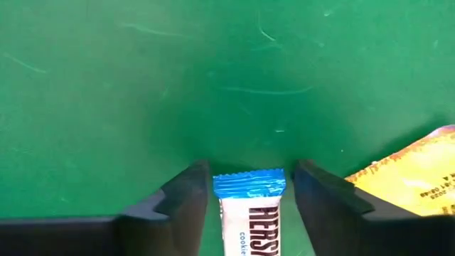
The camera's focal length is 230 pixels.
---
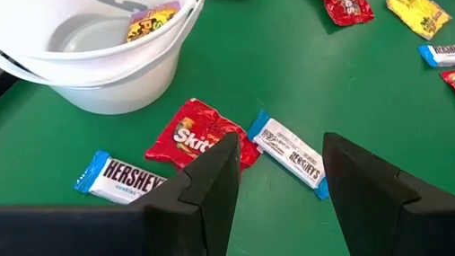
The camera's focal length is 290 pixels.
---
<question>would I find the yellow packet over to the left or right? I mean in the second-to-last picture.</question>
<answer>Right</answer>
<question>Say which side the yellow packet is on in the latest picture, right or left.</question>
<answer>Right</answer>
